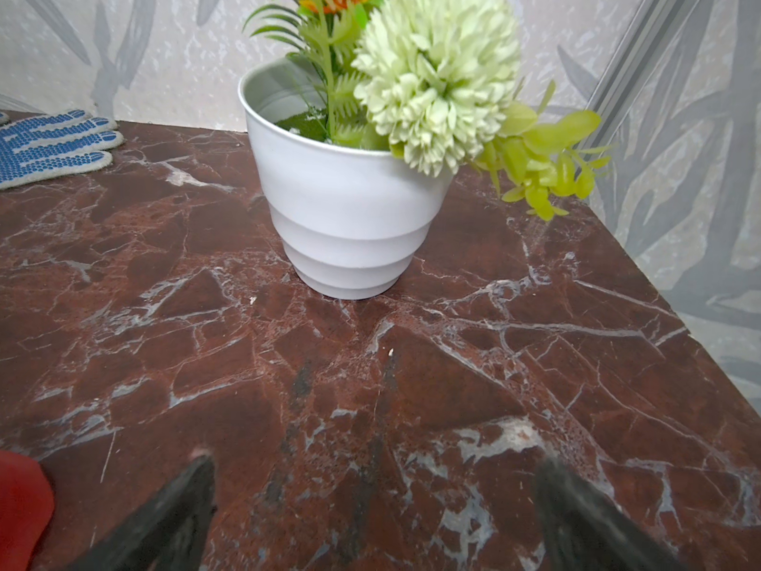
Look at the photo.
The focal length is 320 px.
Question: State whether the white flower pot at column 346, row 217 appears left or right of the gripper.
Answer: left

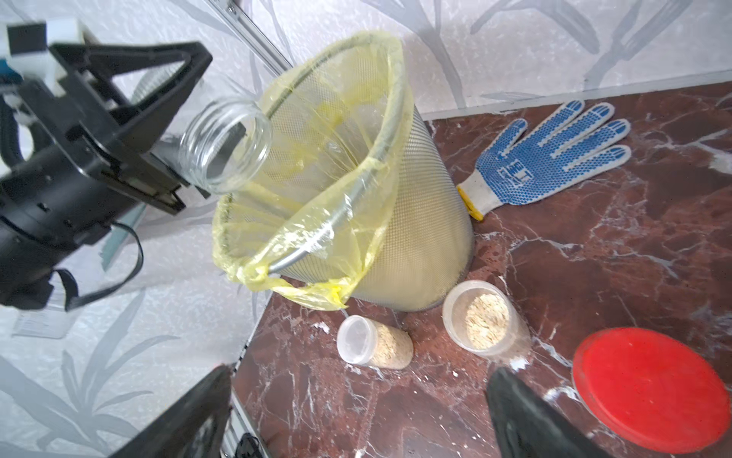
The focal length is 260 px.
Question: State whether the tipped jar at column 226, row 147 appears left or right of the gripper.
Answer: left

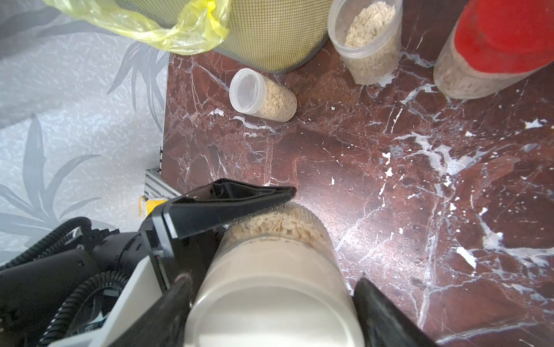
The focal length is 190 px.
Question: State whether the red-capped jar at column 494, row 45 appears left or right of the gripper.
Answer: right

